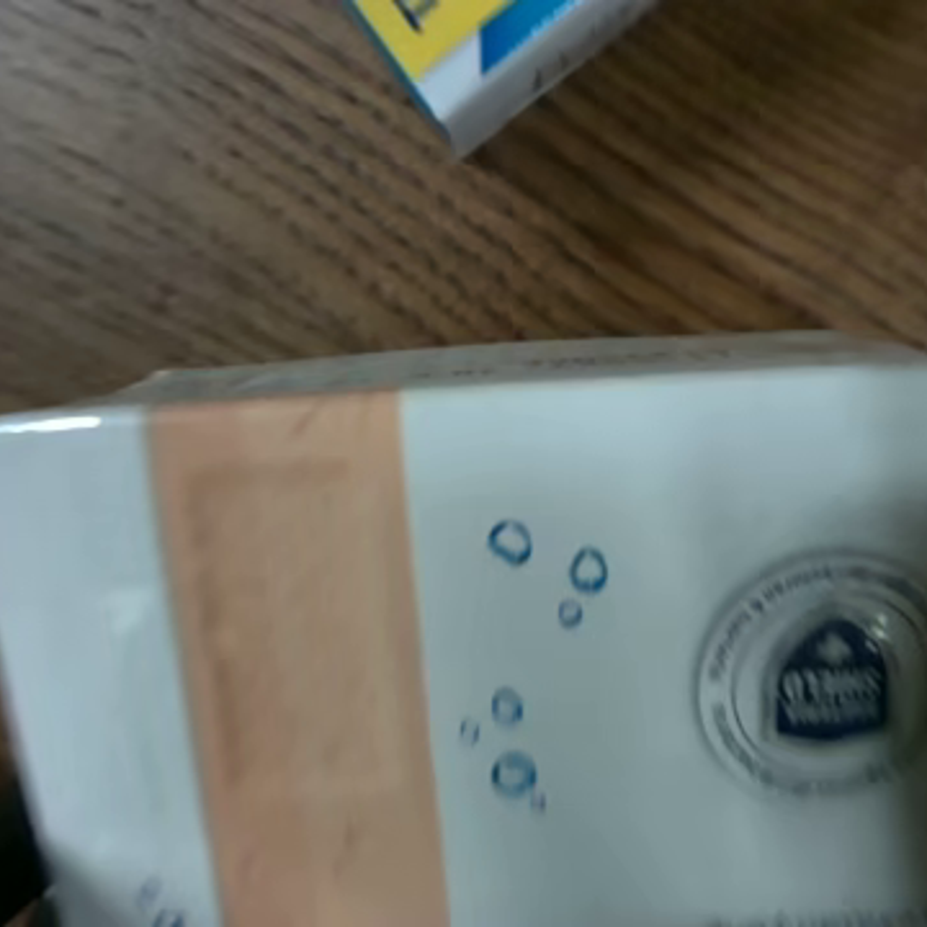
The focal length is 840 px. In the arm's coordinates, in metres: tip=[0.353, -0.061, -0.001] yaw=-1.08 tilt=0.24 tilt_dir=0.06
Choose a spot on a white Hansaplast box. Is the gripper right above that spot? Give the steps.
White Hansaplast box: at (482, 621)
Where the gripper would land: (585, 767)
Error right in the image ≈ -0.010 m
Error up in the image ≈ 0.027 m
Image right, in the arm's axes = (cos(yaw), sin(yaw)) = (cos(-1.08), sin(-1.08)) = (0.471, -0.882)
Image up, in the arm's axes = (-sin(yaw), cos(yaw)) = (0.882, 0.471)
Move = error right * image right + error up * image up = -0.010 * (0.471, -0.882) + 0.027 * (0.882, 0.471) = (0.019, 0.022) m
Target = tip + move = (0.353, -0.061) + (0.019, 0.022) = (0.372, -0.039) m
Distance to move = sqrt(0.019^2 + 0.022^2) = 0.029 m
Lined up (within 0.02 m)? 0.029 >= 0.02, so no
